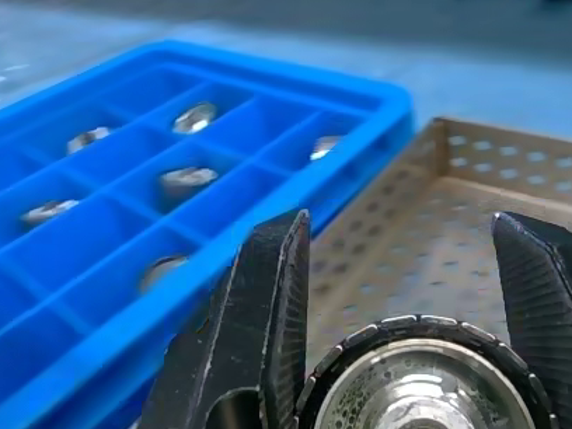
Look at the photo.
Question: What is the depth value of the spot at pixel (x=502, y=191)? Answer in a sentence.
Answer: The spot at pixel (x=502, y=191) sits about 30.2 cm away.

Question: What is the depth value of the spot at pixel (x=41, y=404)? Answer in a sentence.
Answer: The spot at pixel (x=41, y=404) sits about 17.1 cm away.

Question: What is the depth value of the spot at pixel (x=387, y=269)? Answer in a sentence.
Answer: The spot at pixel (x=387, y=269) sits about 27.1 cm away.

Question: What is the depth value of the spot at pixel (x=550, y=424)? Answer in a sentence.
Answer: The spot at pixel (x=550, y=424) sits about 6.6 cm away.

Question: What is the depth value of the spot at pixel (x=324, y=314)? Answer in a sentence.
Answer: The spot at pixel (x=324, y=314) sits about 25.4 cm away.

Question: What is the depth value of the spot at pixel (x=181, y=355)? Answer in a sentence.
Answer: The spot at pixel (x=181, y=355) sits about 6.5 cm away.

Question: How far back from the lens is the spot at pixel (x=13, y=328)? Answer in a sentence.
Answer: The spot at pixel (x=13, y=328) sits about 22.4 cm away.

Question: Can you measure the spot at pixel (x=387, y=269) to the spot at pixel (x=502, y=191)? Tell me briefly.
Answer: ~8.8 cm

